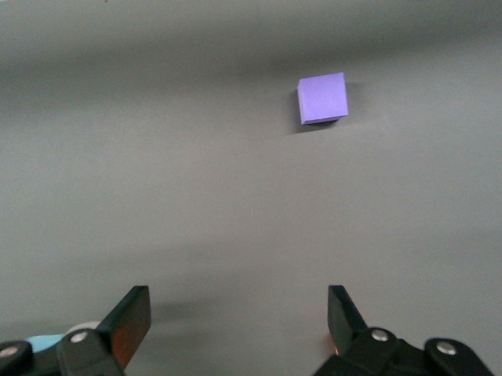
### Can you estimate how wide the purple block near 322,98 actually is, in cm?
6.8 cm

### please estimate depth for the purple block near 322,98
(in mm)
432 mm

